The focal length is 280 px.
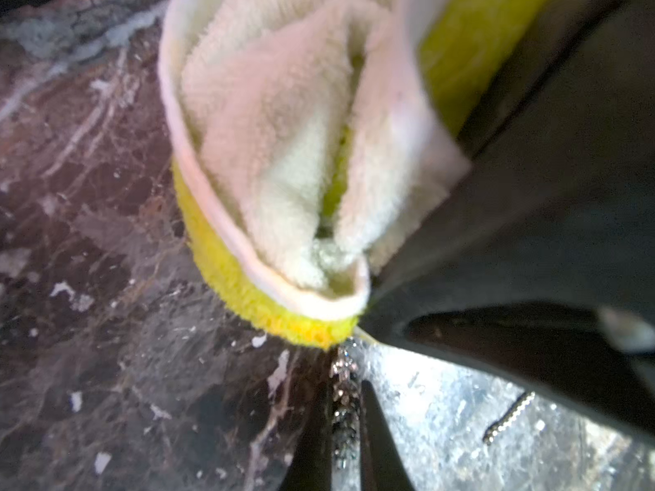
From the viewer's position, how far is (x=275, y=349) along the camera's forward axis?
3.91 inches

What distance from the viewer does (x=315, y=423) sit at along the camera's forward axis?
0.076 meters

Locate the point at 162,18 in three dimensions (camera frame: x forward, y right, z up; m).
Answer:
(0.097, -0.056, 0.073)

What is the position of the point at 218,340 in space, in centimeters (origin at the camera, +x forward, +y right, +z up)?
(9.8, -3.7, -3.0)

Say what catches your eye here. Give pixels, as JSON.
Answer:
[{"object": "cloth", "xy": [282, 148]}]

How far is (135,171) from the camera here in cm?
9.7

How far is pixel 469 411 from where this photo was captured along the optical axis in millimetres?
103

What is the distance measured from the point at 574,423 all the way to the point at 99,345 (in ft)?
0.576

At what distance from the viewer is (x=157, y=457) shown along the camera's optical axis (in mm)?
98

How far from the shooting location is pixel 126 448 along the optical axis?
0.097 meters

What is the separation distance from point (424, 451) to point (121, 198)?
0.442 feet

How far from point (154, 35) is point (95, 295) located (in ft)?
0.275

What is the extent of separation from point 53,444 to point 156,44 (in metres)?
0.127

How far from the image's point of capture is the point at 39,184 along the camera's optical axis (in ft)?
0.314

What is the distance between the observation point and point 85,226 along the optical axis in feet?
0.316
